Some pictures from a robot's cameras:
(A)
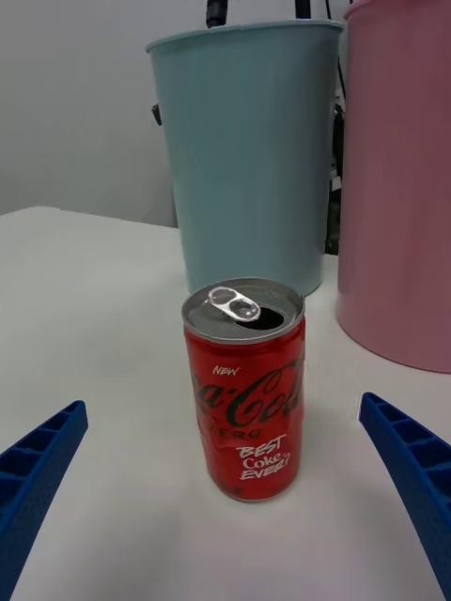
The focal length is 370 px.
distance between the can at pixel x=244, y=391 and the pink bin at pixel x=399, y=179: 0.159 m
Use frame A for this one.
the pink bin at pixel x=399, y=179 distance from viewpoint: 0.215 m
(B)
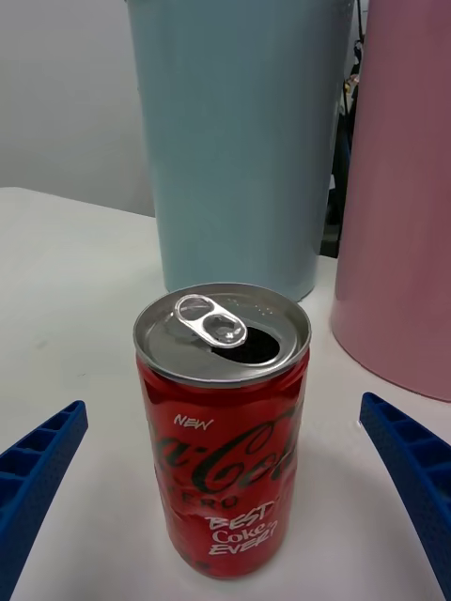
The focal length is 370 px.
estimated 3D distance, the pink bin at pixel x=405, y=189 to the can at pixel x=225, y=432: 0.155 m
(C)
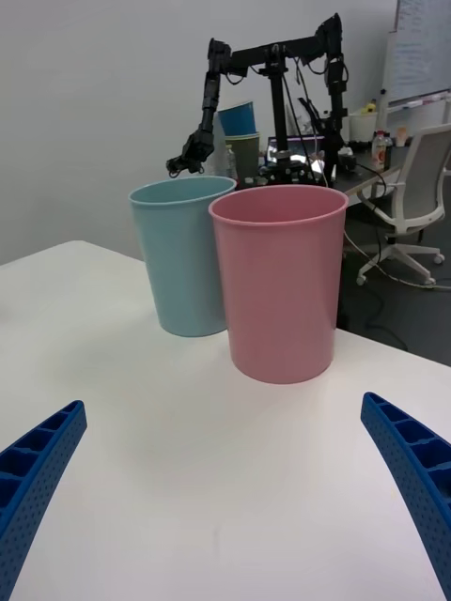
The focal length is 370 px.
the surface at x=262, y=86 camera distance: 2.250 m
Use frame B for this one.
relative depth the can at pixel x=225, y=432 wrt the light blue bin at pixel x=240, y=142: -0.141 m
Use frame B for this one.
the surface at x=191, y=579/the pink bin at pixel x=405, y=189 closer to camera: The surface at x=191, y=579
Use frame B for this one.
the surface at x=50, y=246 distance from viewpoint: 0.448 m
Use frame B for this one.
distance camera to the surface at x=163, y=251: 0.328 m
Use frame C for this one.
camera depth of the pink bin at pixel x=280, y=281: 0.408 m
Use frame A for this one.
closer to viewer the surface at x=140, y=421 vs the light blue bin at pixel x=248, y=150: The surface at x=140, y=421
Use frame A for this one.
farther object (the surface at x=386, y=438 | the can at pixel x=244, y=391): The can at pixel x=244, y=391
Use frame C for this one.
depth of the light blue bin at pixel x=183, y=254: 0.525 m
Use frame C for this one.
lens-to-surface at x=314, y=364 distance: 0.479 m
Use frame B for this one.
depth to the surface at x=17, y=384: 0.239 m
